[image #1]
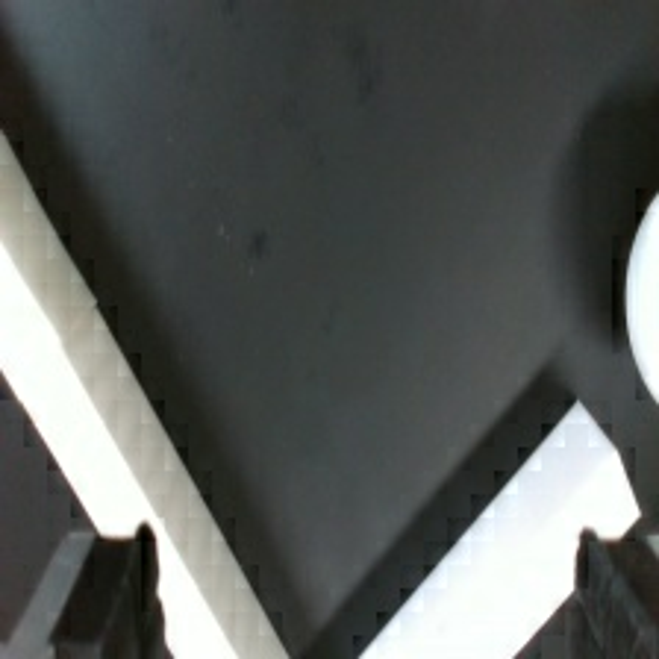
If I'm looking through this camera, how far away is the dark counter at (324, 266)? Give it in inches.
7.8 inches
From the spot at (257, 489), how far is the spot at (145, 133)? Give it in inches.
3.9 inches
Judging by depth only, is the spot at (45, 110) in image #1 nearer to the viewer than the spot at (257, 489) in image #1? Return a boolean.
true
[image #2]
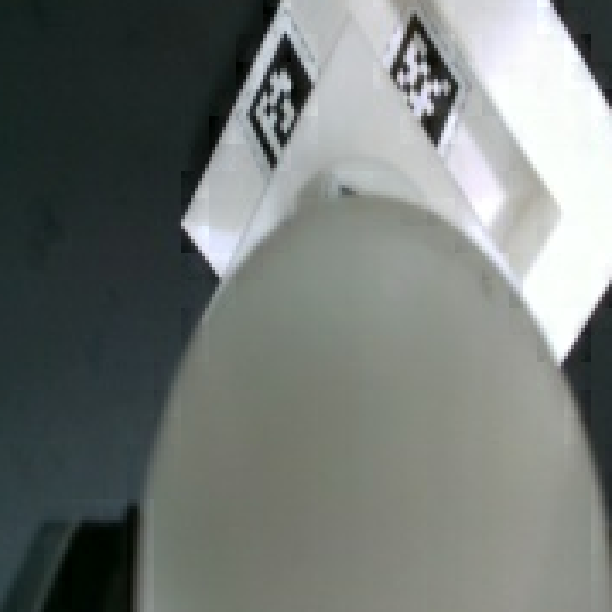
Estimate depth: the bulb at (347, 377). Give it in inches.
2.8 inches
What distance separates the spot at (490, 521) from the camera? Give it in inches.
2.7 inches
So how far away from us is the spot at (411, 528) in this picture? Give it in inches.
2.7 inches
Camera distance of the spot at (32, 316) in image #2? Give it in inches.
8.3 inches
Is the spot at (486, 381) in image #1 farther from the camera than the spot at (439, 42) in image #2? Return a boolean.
true
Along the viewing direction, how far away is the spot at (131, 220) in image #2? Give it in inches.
7.9 inches
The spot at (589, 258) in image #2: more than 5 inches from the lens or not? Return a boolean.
true
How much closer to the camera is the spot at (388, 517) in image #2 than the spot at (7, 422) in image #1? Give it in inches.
5.5 inches
